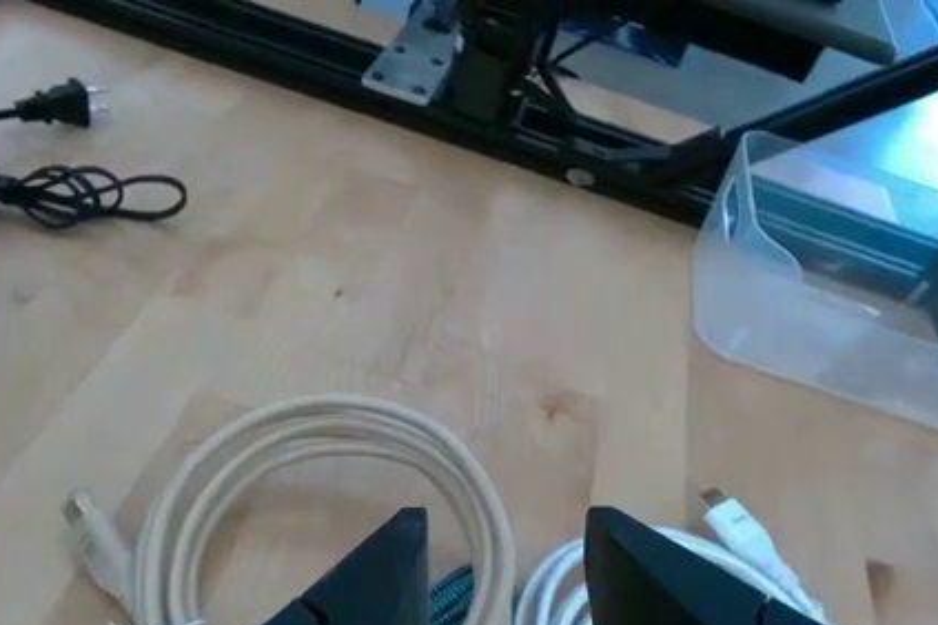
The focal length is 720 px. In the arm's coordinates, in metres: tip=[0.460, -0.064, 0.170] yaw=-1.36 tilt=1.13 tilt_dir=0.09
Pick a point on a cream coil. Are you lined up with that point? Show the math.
Cream coil: pixel (304, 533)
Where the gripper would land if it went straight down: below the picture
Offset right in the picture: about -0.025 m
Offset up in the picture: about 0.103 m
Picture right, in the arm's axes = (cos(yaw), sin(yaw)) = (cos(-1.36), sin(-1.36)) = (0.209, -0.978)
Picture up, in the arm's axes = (-sin(yaw), cos(yaw)) = (0.978, 0.209)
Move = offset right * picture right + offset up * picture up = -0.025 * (0.209, -0.978) + 0.103 * (0.978, 0.209) = (0.096, 0.046) m
New position = tip + move = (0.460, -0.064) + (0.096, 0.046) = (0.556, -0.018) m
Distance to move = sqrt(0.096^2 + 0.046^2) = 0.106 m
Lined up (within 0.02 m)? 0.106 >= 0.02, so no
